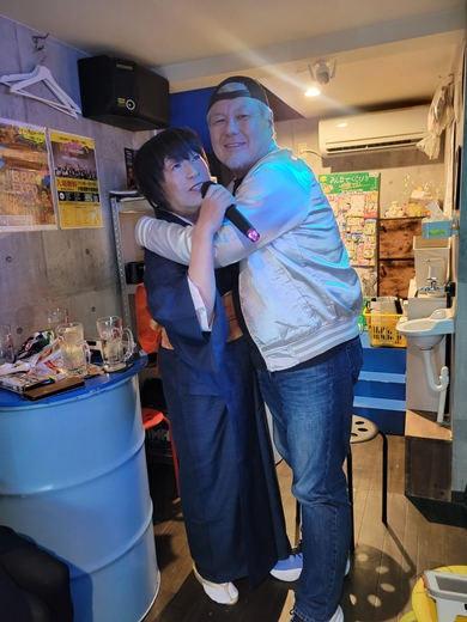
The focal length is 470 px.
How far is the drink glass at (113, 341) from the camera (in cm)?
152.4
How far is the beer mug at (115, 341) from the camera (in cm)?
152.4
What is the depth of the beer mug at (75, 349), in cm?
148.1
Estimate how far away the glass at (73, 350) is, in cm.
148.1
